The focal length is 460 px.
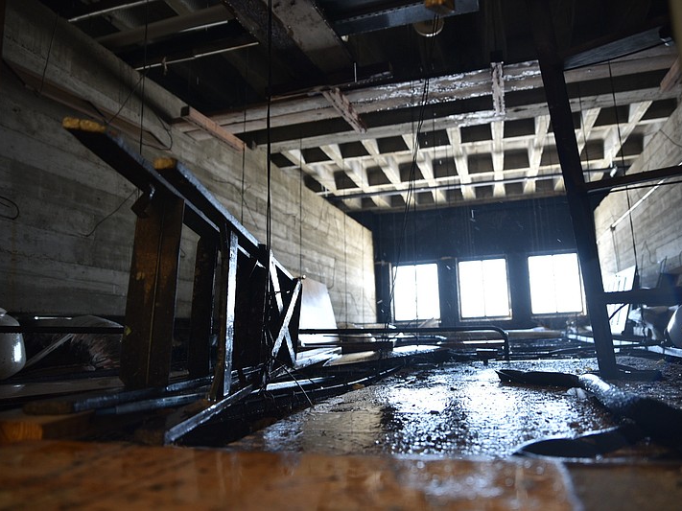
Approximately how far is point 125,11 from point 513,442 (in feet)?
16.6

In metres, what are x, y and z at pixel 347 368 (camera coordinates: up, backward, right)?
(-1.03, -4.17, 0.06)

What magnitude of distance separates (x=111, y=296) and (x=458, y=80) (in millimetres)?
4171

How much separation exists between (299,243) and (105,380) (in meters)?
5.74

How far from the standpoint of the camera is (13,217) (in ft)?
11.5

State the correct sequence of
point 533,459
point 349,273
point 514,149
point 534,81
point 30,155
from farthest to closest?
point 349,273
point 514,149
point 534,81
point 30,155
point 533,459

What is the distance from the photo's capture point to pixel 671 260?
273 inches

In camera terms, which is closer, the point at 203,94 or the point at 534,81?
the point at 534,81

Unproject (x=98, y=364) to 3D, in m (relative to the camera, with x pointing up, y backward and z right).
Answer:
(-0.89, -3.71, -1.99)

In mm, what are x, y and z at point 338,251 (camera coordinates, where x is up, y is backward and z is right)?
(91, -10586, -70)

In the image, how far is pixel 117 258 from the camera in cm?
444

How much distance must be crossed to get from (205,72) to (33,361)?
12.7ft

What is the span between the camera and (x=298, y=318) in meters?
3.49

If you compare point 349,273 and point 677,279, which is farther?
point 349,273

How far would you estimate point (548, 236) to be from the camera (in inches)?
486

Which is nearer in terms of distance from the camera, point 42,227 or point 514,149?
point 42,227

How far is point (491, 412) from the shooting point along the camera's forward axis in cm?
219

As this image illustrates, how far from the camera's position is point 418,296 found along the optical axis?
528 inches

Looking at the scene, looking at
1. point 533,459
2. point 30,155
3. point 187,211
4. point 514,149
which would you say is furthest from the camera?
point 514,149

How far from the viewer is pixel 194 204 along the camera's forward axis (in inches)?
81.9

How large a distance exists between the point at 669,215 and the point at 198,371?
7352 mm

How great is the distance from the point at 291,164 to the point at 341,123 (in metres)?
2.00

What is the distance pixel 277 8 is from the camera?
3798 mm
